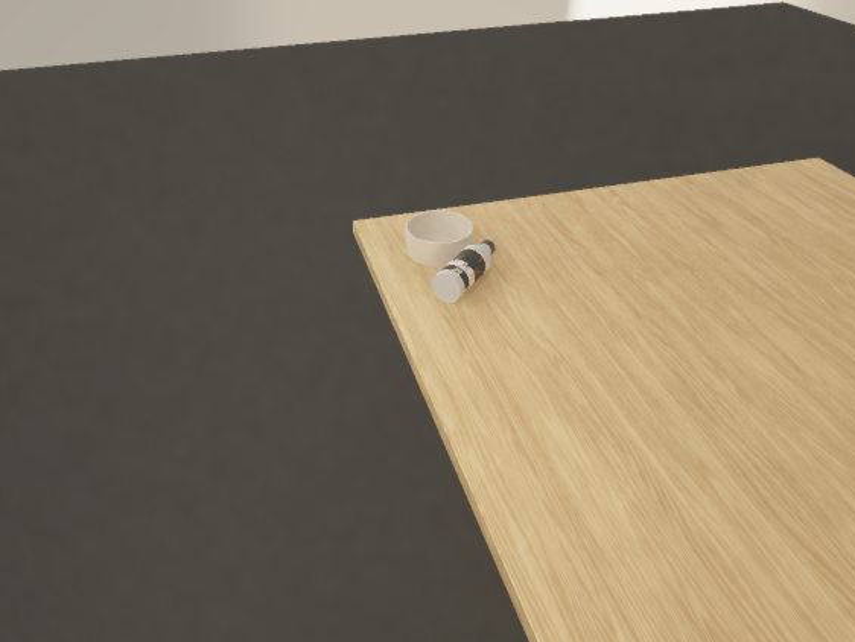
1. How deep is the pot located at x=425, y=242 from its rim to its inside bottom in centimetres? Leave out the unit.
5
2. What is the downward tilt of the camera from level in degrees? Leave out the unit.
36
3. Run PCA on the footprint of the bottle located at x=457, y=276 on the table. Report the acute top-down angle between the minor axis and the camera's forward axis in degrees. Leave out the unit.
60
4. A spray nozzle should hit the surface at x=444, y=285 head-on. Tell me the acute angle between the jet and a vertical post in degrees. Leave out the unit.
89
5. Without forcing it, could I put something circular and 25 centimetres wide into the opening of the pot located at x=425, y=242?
Nope.
